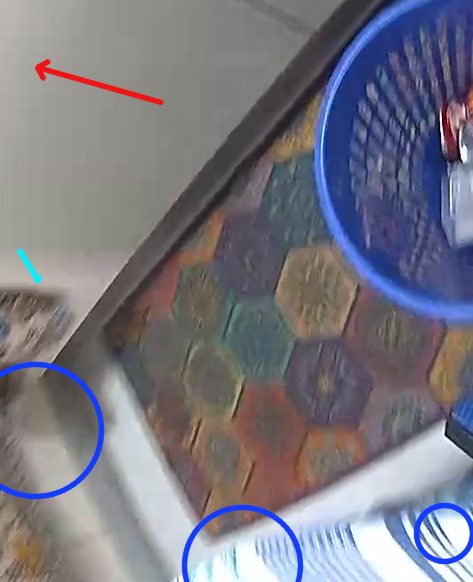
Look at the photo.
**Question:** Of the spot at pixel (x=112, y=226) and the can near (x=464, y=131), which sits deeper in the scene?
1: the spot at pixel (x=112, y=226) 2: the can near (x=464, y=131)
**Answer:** 1

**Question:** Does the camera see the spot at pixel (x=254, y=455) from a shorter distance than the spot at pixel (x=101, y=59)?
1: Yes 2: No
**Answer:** 2

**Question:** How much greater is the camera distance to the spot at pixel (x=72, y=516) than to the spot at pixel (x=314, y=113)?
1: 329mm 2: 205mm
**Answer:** 1

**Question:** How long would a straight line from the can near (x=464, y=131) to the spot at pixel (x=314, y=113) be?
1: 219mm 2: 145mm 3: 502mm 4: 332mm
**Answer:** 1

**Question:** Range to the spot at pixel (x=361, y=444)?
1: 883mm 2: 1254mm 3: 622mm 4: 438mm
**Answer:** 3

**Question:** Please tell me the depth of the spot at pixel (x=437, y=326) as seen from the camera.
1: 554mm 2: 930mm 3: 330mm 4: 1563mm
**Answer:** 1

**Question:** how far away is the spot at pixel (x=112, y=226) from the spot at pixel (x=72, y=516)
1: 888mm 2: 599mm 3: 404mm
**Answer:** 2

